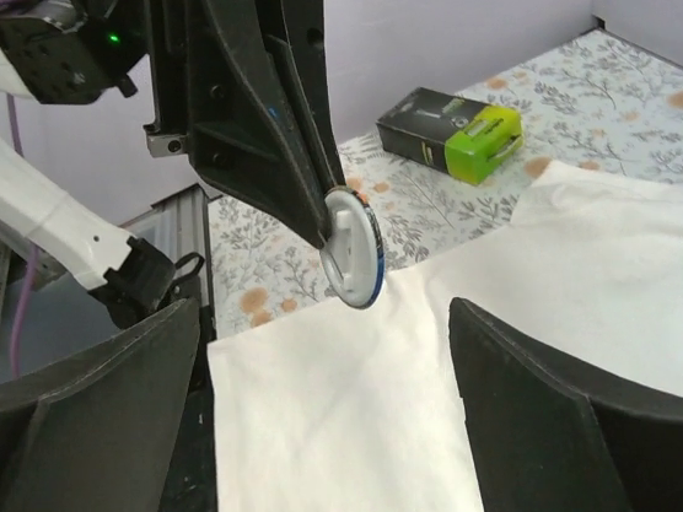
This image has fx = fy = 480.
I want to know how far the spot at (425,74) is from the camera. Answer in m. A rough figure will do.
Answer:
Approx. 0.82 metres
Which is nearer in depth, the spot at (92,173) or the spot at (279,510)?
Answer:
The spot at (279,510)
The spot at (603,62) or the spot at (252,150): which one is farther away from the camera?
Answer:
The spot at (603,62)
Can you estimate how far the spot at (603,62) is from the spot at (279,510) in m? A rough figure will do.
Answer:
Approx. 0.74 metres
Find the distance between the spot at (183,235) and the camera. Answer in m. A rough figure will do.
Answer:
Approx. 0.78 metres
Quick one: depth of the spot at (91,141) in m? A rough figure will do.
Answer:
Approx. 0.76 metres
